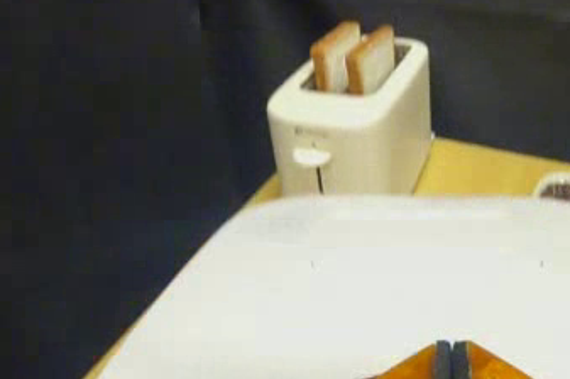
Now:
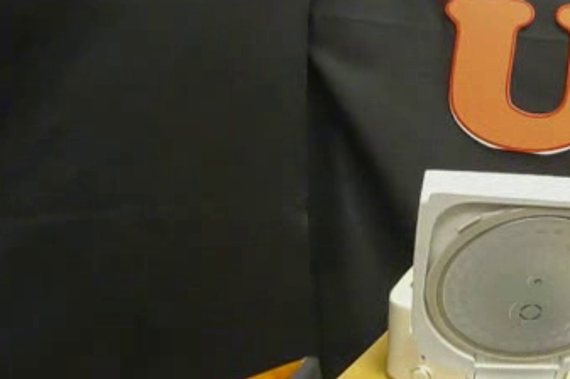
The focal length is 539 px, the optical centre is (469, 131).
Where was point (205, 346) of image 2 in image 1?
[107, 200]
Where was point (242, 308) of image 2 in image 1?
[143, 148]
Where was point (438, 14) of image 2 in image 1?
out of view
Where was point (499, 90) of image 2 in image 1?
out of view
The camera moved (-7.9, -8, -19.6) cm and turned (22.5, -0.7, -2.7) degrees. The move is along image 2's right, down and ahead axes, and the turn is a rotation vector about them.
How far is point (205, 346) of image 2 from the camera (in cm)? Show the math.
Match in image 1: (107, 200)
Lens distortion: too large to triangulate
Depth by eye ~ 75.1 cm
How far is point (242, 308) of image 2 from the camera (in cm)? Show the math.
Match in image 1: (143, 148)
Lens distortion: too large to triangulate
Depth by eye ~ 81.6 cm
